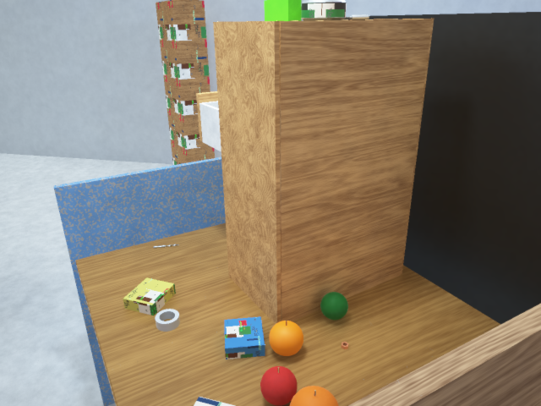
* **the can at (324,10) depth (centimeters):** 78.5
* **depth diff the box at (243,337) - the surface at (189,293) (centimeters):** -18.1
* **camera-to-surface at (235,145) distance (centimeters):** 85.1
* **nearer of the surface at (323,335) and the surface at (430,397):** surface at (430,397)
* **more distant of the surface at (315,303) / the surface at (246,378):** surface at (315,303)
